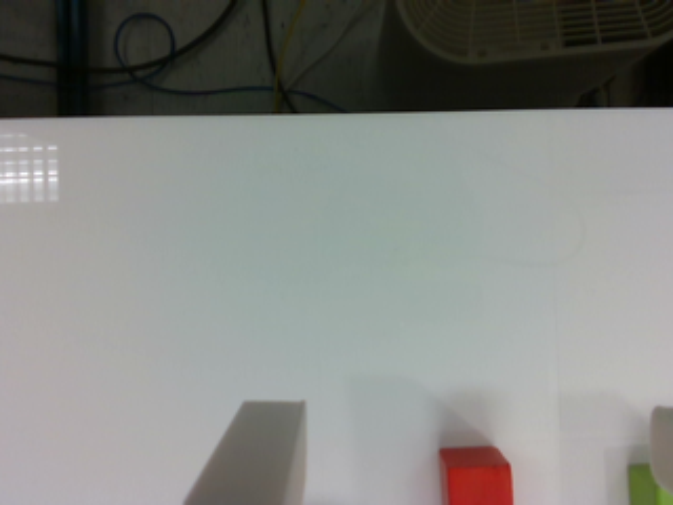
1. Work out how far the spot at pixel x=198, y=34 is from the camera's viewpoint.
124.9 centimetres
2. Work out how far the spot at pixel x=209, y=230 is from the camera's viewpoint.
31.1 centimetres
3. Work out how far the spot at pixel x=261, y=205 is from the camera's viewpoint.
31.1 centimetres
4. Work out how far the spot at pixel x=97, y=474 is from the camera's viewpoint.
31.4 centimetres
5. Work out how far the spot at pixel x=589, y=24 is from the camera's viewpoint.
82.0 centimetres
6. Work out how far the spot at pixel x=427, y=95 is from the camera's viewpoint.
98.5 centimetres
7. If I'm looking through this camera, how far away is the spot at pixel x=108, y=375?
31.2 centimetres
